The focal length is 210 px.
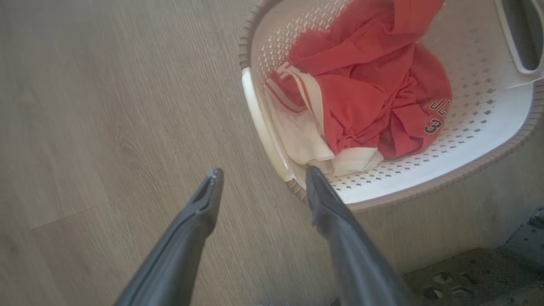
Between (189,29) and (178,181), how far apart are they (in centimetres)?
26.3

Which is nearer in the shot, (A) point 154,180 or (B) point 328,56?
(B) point 328,56

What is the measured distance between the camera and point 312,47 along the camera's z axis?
26.8 cm

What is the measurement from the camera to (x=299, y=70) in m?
0.271

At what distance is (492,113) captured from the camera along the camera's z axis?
8.85 inches

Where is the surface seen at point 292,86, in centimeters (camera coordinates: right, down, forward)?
(2.8, -7.6, 26.9)

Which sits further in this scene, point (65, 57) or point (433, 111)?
point (65, 57)

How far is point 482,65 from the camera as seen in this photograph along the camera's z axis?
23.9 centimetres

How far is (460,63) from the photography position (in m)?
0.260

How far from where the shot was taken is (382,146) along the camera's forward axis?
29.0 cm

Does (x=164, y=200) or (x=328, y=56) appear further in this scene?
(x=164, y=200)

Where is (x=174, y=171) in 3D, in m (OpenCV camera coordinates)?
(-0.169, 0.045, 0.362)

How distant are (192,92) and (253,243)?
28.5 centimetres

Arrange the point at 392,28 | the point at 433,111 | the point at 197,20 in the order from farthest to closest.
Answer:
the point at 197,20, the point at 433,111, the point at 392,28

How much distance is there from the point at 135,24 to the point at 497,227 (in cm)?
75.5

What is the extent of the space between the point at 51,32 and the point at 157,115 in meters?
0.262

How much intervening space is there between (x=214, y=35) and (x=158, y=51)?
0.102 meters

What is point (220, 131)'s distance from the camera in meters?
0.358

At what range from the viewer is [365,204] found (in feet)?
0.666

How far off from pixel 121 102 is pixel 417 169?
0.459m

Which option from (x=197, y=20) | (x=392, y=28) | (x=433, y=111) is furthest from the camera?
(x=197, y=20)

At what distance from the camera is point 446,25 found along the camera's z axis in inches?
9.98

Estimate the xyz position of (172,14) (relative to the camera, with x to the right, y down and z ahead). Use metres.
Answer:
(-0.169, -0.226, 0.353)
